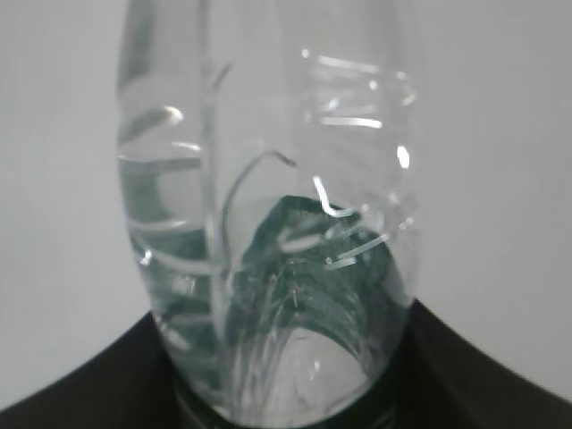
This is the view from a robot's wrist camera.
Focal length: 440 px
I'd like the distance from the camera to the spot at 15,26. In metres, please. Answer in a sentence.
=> In this image, the depth of the spot at 15,26 is roughly 0.293 metres.
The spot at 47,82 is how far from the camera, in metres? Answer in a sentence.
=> The range from the camera to the spot at 47,82 is 0.325 metres.
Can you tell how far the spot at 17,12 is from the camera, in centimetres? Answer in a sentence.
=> Measured from the camera, the spot at 17,12 is 29.3 centimetres away.
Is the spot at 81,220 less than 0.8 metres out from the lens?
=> yes
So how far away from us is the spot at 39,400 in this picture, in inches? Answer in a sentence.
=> From where the picture was taken, the spot at 39,400 is about 2.6 inches away.
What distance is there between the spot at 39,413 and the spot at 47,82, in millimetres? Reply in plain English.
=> Straight-line distance, the spot at 39,413 to the spot at 47,82: 321 millimetres.
